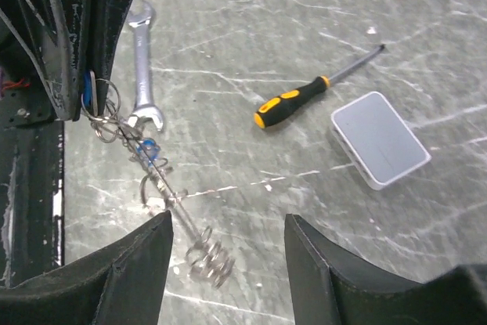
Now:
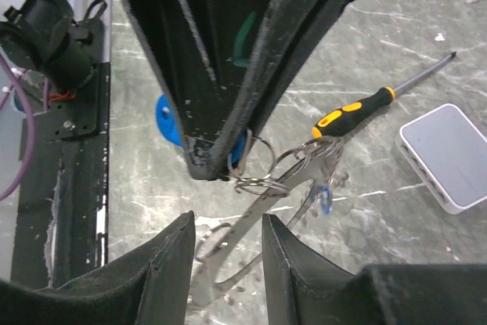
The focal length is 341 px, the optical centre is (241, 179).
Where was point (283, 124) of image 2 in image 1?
[229, 111]
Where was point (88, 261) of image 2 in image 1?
[45, 242]
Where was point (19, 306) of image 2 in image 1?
on the gripper
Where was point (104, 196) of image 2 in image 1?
[60, 180]
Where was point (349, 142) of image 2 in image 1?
[289, 127]
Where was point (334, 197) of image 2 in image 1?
[274, 177]
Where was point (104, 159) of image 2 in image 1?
[59, 145]
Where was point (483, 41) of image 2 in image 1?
[408, 34]
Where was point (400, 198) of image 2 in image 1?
[332, 177]
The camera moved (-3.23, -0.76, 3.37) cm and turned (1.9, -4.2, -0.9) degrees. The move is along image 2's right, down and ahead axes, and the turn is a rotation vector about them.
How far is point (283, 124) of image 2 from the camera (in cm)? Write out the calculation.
Same point in image 1: (229, 111)
Lens distortion: small
With the camera's turn undone = (229, 111) rotated by (-1.9, 4.2, 0.9) degrees = (255, 123)
Disparity in x = 255 - 283 = -28 px
Pixels from centre = 255 - 241 = 14 px
Depth = (focal length * move right - pixels from centre * move ahead) / disparity = (341 * (-3.23) - 14 * 3.37) / (-28) = (-1101.43 - 47.18) / (-28) = -1148.61 / (-28) = 41.0 cm
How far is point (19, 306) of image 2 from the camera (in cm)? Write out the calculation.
Same point in image 1: it moves with the camera, so can't triangulate
Depth ~ 3.8 cm
